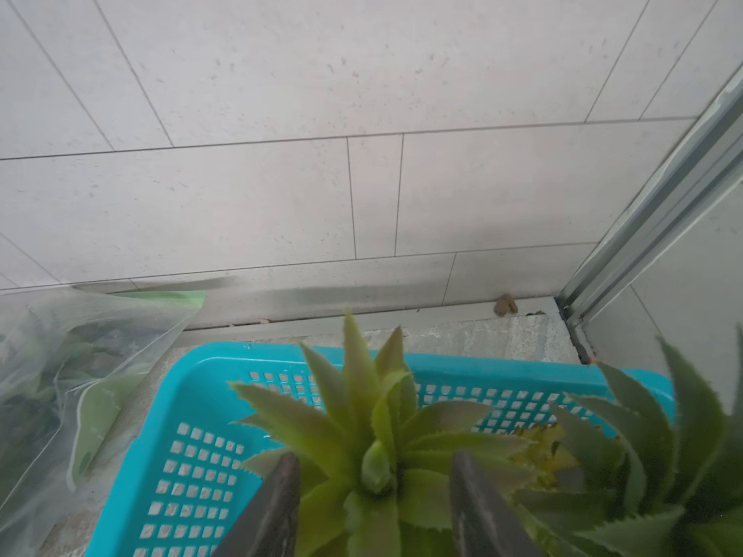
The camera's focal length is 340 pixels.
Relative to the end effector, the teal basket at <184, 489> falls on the left.
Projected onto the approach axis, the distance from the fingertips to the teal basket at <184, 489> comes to 0.08 meters.
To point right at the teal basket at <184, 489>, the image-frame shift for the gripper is down.
